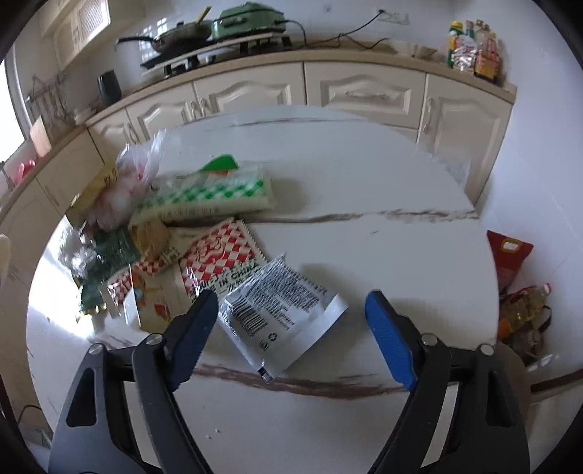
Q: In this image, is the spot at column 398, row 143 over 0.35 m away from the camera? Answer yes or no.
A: no
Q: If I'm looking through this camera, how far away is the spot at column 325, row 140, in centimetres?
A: approximately 25.2 cm
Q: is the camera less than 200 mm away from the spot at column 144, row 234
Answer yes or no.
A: yes
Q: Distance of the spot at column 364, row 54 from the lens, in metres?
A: approximately 0.494 m
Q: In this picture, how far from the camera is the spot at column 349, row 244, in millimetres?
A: approximately 151 mm
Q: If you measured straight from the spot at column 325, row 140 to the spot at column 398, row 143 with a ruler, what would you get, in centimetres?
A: approximately 9.4 cm
